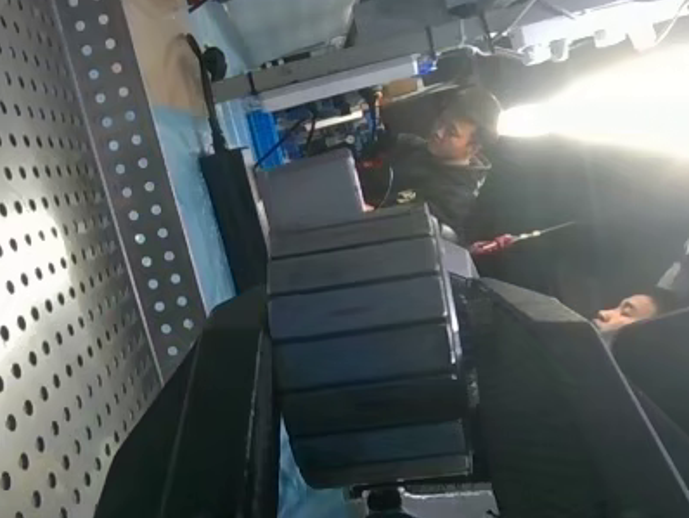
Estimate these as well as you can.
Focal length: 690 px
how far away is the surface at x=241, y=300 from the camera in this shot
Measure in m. 0.091 m
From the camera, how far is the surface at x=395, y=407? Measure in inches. 3.6 in
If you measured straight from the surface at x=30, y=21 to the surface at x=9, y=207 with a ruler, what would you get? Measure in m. 0.130 m
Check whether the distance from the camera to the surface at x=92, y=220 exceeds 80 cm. No
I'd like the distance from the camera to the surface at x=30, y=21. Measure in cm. 34.1 cm
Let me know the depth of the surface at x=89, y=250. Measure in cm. 34.7 cm
